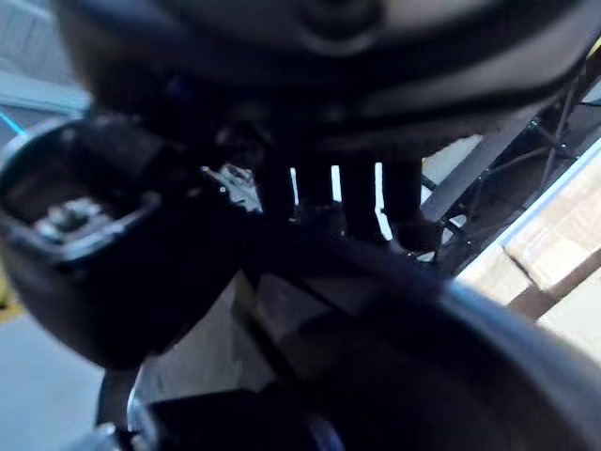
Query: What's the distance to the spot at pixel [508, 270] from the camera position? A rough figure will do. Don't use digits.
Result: Fifteen inches.
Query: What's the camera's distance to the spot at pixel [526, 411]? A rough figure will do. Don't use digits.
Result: Two inches.
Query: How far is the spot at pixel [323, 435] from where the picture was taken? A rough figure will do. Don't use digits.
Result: Three inches.
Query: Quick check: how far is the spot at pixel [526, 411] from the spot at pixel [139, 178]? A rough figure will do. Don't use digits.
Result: Three inches.
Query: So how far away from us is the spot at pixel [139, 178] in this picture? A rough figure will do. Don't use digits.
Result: Two inches.
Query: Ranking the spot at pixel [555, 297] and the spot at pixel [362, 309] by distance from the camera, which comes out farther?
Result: The spot at pixel [555, 297].
